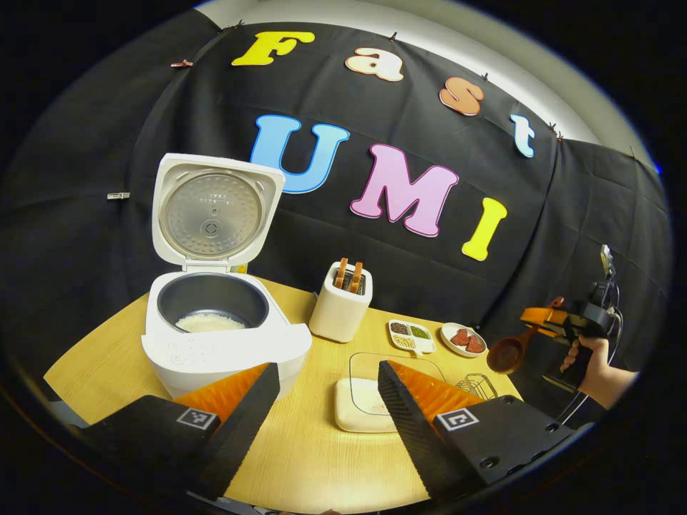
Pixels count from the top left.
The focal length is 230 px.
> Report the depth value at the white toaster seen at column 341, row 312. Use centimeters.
~51.6 centimetres.
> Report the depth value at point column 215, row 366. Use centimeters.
~19.2 centimetres.
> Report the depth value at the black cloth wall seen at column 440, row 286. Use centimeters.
~86.2 centimetres.
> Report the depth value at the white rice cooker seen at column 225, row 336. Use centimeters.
~23.1 centimetres.
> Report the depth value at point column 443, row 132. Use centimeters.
~66.5 centimetres.
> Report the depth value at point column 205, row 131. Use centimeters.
~58.9 centimetres.
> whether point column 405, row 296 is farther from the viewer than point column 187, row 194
Yes.
